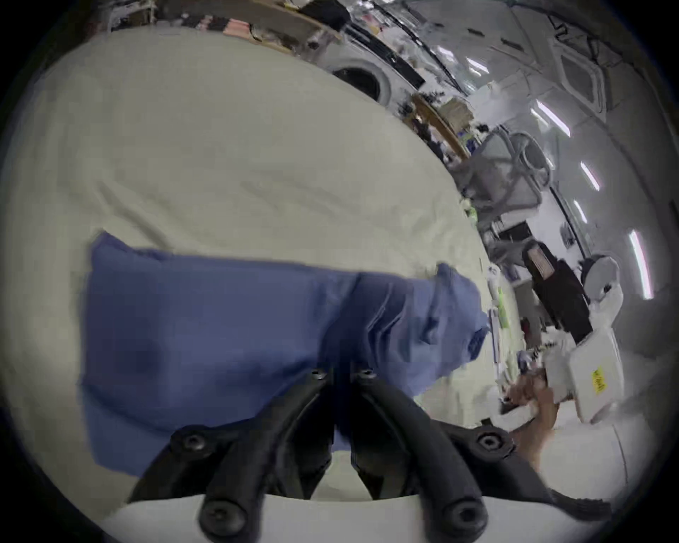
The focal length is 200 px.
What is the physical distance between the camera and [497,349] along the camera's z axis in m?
0.406

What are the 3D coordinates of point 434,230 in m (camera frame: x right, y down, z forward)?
(0.166, -0.074, 0.324)

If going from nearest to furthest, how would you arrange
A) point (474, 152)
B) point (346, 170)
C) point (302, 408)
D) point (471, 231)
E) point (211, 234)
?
point (302, 408) → point (211, 234) → point (346, 170) → point (471, 231) → point (474, 152)

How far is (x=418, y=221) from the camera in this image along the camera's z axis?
29.1cm

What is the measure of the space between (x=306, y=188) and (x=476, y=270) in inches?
18.81

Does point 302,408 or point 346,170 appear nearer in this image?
point 302,408

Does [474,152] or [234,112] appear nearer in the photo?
[234,112]

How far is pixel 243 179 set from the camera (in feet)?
0.416

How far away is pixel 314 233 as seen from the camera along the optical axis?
15.3cm

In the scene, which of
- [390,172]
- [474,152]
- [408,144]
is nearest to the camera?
[390,172]

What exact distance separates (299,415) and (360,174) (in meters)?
0.243

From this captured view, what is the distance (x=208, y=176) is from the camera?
4.33 inches

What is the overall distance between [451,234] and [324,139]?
322 millimetres

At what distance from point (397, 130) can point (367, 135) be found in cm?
26.3

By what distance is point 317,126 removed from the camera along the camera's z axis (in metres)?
0.212

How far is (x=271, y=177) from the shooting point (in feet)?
0.471

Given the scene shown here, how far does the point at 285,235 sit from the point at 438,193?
45.0cm

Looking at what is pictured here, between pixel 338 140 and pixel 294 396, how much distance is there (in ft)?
0.901

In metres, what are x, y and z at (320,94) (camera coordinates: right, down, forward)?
(-0.034, -0.320, 0.270)

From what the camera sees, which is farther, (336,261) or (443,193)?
(443,193)

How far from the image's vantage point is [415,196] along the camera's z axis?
32.1 cm

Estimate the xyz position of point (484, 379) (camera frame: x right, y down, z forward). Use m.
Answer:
(0.297, 0.220, 0.305)

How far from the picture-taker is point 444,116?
952mm
